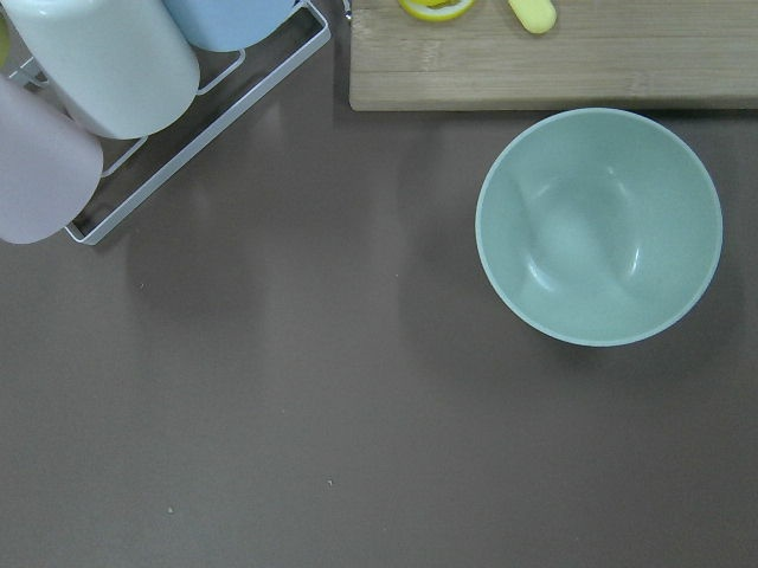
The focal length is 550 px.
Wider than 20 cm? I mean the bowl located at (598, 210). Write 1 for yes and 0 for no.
0
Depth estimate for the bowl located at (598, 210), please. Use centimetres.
36.2 cm
